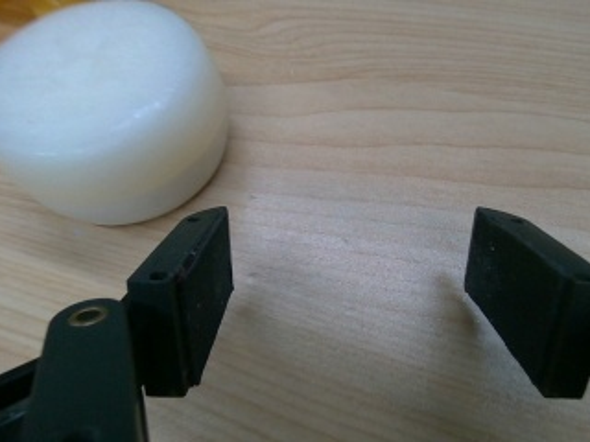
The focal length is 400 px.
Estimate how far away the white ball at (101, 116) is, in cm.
10.3
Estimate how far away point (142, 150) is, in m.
0.10
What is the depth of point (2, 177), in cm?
13.5
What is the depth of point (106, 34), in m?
0.11
